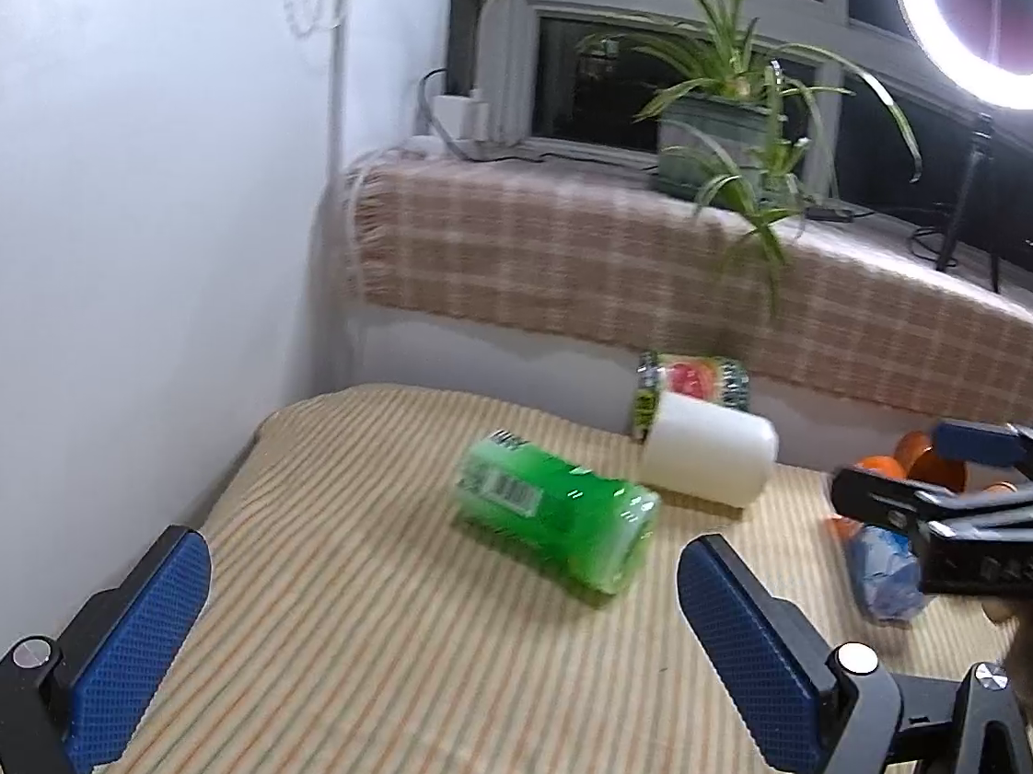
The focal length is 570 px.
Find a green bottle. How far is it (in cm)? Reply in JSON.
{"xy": [582, 522], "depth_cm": 29.9}
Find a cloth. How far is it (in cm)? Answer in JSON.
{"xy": [398, 754], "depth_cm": 21.1}
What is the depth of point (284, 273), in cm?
48.4
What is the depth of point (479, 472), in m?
0.338
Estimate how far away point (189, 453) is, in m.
0.400
